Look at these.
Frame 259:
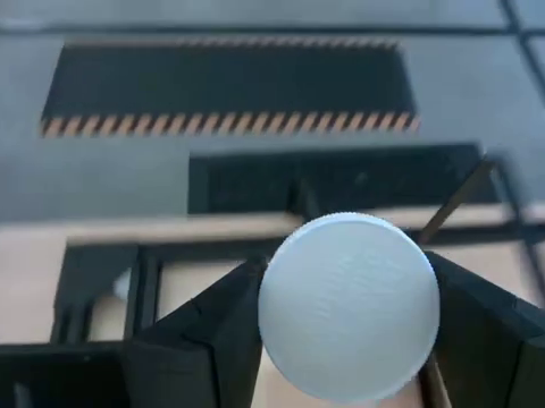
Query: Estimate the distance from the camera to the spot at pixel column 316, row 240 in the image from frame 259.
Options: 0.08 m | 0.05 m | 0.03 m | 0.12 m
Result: 0.08 m
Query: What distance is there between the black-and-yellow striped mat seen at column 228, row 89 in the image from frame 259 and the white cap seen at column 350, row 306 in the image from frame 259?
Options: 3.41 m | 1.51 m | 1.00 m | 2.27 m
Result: 1.51 m
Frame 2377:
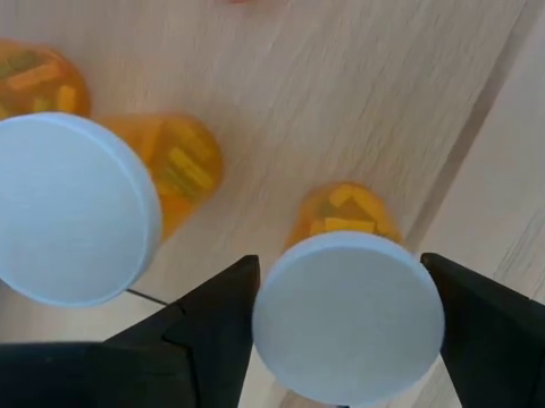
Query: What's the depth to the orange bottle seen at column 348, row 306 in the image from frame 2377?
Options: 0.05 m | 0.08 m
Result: 0.08 m
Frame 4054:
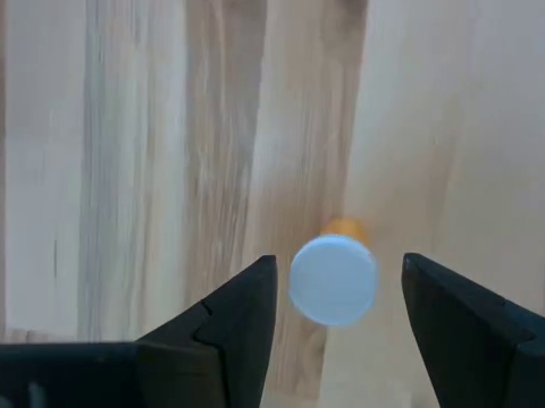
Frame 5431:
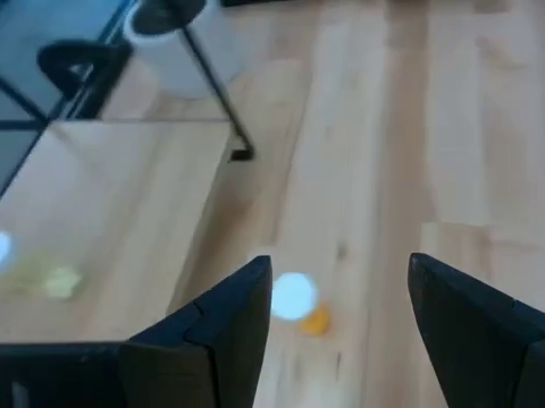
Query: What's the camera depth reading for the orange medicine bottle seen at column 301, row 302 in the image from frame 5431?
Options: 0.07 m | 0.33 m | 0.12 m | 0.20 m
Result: 0.20 m
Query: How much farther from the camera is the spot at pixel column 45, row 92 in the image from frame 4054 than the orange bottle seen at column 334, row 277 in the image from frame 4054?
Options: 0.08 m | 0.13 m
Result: 0.08 m
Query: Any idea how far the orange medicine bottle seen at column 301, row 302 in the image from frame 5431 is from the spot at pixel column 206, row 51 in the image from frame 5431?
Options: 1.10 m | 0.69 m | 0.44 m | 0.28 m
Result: 0.28 m
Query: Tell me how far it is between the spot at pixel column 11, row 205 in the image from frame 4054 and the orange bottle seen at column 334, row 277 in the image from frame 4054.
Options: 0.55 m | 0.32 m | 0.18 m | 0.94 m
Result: 0.18 m
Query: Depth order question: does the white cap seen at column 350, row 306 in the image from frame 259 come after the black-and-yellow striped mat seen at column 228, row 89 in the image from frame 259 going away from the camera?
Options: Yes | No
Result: No
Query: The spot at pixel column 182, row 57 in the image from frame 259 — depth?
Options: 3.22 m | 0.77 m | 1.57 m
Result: 1.57 m
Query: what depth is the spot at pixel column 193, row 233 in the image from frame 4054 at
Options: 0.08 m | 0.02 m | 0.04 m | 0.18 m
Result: 0.18 m
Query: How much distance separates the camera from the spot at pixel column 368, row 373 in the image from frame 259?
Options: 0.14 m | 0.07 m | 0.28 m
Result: 0.07 m
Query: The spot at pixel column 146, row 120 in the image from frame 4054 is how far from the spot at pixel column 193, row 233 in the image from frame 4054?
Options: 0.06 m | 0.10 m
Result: 0.06 m
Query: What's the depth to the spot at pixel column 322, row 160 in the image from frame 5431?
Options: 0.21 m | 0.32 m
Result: 0.32 m
